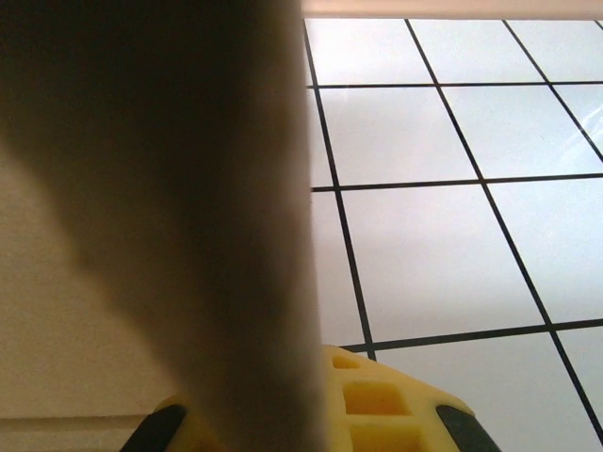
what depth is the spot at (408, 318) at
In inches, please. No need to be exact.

approximately 8 in

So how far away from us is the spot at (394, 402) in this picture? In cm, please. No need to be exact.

approximately 7 cm

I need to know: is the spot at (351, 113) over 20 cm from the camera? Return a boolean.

true

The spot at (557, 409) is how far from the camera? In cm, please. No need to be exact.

approximately 18 cm

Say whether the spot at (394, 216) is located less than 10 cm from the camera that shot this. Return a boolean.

false

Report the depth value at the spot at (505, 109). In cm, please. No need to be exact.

approximately 29 cm

